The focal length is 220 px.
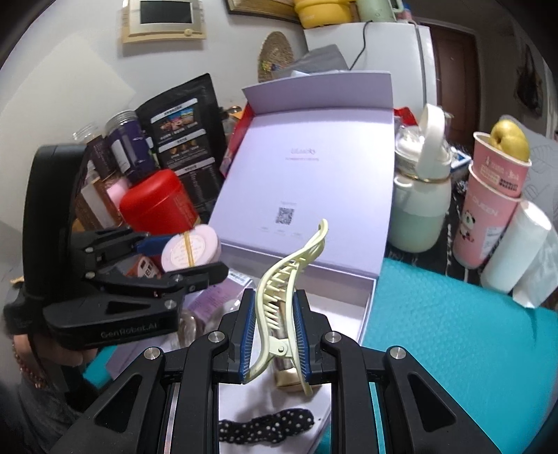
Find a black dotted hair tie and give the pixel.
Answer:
[269, 424]

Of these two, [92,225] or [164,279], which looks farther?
[92,225]

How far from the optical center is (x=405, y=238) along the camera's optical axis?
24.3 centimetres

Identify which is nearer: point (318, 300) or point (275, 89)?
point (318, 300)

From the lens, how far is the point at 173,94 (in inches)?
10.06

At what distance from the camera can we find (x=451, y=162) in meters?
0.170

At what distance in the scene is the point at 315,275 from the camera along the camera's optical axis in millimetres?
219

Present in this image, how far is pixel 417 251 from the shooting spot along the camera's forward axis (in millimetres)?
250

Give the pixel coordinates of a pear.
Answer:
(510, 142)

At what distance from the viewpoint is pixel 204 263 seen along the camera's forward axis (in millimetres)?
160

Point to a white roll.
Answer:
[516,248]

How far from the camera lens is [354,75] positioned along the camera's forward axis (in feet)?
0.660

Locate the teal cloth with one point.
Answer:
[453, 332]

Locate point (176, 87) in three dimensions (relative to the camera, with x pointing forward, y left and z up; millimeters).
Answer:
(251, 155, 237)

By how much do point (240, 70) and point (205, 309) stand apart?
68.1cm

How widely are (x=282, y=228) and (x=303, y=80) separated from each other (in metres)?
0.209

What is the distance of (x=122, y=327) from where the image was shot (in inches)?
3.26

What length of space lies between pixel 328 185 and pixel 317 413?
23.4 centimetres

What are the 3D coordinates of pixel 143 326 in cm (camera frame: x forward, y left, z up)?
(9.1, 7.0, -4.6)

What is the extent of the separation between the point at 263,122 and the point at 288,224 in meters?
0.183

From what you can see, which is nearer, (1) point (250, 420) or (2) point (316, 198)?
(1) point (250, 420)

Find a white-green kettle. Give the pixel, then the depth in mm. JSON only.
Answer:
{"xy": [419, 199], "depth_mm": 201}
